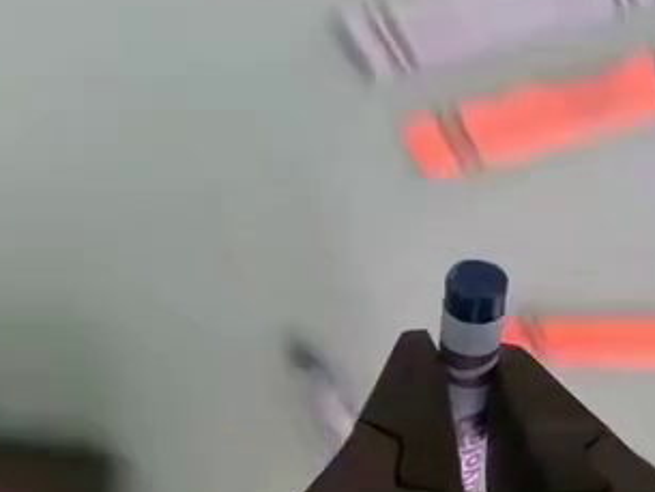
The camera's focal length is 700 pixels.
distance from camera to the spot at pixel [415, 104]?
About 19.3 centimeters.
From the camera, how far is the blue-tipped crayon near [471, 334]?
About 9.3 centimeters.
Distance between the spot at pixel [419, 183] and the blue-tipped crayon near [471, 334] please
About 11.1 centimeters.
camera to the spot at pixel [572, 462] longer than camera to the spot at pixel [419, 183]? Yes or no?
No.
